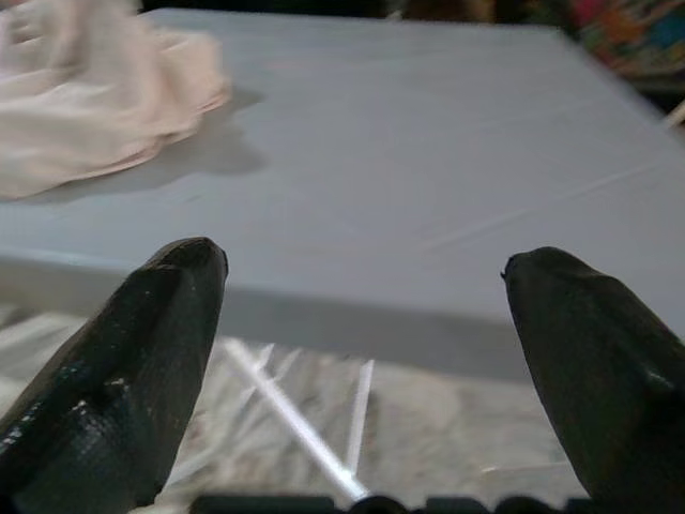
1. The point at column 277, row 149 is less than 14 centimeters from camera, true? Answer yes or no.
no
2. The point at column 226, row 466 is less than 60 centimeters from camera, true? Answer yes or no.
no
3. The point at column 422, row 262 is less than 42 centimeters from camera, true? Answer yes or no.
yes
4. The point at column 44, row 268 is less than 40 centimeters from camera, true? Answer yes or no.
yes
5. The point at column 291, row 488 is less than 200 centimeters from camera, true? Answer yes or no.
yes
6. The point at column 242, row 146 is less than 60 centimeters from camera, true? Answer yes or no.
yes
